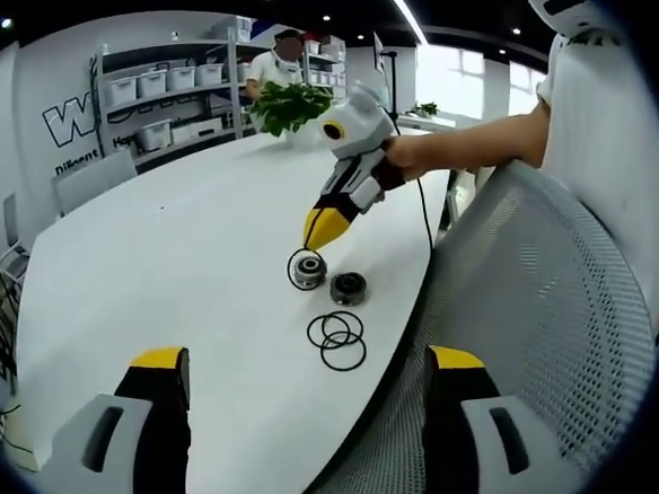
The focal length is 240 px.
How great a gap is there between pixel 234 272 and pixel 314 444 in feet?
0.797

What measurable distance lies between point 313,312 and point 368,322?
0.062 metres

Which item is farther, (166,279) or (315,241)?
(166,279)

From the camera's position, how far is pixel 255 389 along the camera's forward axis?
181mm

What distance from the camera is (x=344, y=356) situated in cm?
21.4

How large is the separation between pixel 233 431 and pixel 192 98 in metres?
3.180

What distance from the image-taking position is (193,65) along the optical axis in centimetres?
189.0

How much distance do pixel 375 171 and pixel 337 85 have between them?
4739mm

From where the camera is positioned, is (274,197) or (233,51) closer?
(274,197)

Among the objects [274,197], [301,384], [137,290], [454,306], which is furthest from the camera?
[274,197]

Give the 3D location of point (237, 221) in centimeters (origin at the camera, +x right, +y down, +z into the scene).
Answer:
(-17.4, -4.8, 43.0)

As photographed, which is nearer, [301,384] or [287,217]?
[301,384]

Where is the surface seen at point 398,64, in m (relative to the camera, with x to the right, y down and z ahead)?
(1.705, -4.252, 4.244)

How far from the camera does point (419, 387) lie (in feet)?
0.604

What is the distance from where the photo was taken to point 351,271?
1.046 ft

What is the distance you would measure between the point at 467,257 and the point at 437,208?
0.803 ft

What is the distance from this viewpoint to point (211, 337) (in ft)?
0.732

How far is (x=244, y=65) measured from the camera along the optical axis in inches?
79.94

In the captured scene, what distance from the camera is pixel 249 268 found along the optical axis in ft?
1.047

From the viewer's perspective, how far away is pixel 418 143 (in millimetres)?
263

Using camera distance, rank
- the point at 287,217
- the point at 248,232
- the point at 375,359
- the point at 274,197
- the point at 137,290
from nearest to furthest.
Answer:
the point at 375,359
the point at 137,290
the point at 248,232
the point at 287,217
the point at 274,197

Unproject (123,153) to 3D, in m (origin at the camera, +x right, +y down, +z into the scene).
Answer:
(-0.992, -0.452, 0.769)

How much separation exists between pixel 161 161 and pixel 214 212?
2.381 meters
